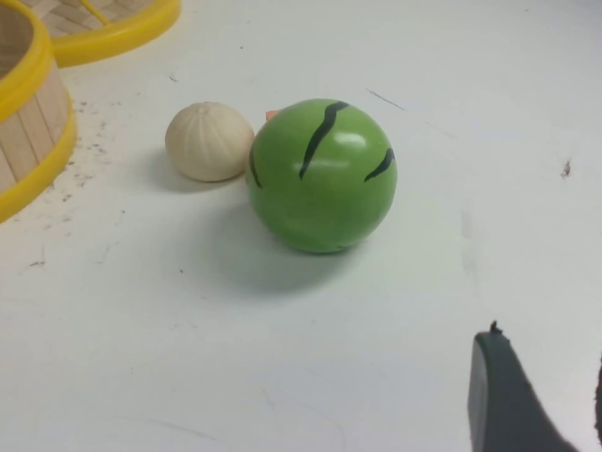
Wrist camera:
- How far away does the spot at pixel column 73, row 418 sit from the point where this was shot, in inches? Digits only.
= 9.2
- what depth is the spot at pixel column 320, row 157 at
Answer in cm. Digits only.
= 25.1
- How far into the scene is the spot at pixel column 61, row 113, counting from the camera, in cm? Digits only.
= 35.9
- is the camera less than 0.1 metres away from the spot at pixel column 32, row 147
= Nope
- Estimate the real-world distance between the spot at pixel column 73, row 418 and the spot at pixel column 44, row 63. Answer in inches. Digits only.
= 8.2
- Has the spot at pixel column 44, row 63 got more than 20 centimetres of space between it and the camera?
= Yep
